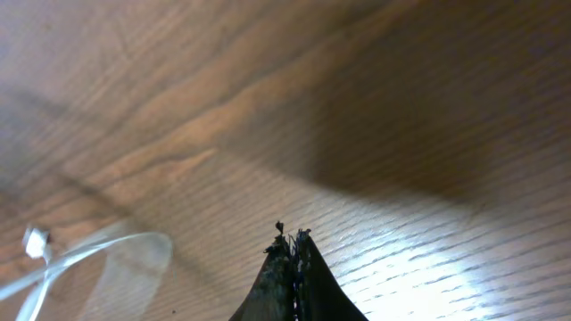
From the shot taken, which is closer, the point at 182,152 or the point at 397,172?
the point at 397,172

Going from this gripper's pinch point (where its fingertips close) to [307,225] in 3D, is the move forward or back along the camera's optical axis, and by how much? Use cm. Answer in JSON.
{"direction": "forward", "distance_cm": 5.3}

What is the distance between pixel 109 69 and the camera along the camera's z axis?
0.642 ft

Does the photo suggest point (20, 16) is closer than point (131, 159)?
No

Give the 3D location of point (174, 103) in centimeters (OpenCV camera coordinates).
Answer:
(-6.6, -3.4, 17.6)

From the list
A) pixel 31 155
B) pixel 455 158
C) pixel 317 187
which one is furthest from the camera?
pixel 31 155

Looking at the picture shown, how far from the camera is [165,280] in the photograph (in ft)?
0.622

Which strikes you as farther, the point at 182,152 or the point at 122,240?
the point at 122,240

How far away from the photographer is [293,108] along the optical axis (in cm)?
14.6

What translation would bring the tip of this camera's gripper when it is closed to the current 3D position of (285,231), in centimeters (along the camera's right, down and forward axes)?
(0.2, 0.3, 5.8)

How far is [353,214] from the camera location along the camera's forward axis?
0.138 m

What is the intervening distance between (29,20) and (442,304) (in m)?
0.335

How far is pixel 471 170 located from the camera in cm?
11.8

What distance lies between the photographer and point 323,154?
0.142 metres

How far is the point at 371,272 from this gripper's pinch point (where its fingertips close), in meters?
0.063

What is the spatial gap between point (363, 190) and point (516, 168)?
6.0 cm

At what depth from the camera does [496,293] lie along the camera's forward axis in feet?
0.387

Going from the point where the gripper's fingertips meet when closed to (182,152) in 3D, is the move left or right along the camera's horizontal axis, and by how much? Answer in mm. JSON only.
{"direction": "left", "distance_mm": 61}

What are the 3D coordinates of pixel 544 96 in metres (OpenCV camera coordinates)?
(0.098, -0.023, 0.107)

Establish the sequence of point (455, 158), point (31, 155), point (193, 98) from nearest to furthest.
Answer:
point (455, 158) < point (193, 98) < point (31, 155)

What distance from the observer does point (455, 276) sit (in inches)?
4.85

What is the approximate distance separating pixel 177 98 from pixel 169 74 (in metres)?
0.016

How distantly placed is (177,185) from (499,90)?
0.170m

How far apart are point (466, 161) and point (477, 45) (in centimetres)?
4.7

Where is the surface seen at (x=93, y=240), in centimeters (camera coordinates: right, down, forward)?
(-14.2, 6.1, 21.5)

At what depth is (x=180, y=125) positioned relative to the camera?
0.175m

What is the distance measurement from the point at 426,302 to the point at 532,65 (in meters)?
0.106
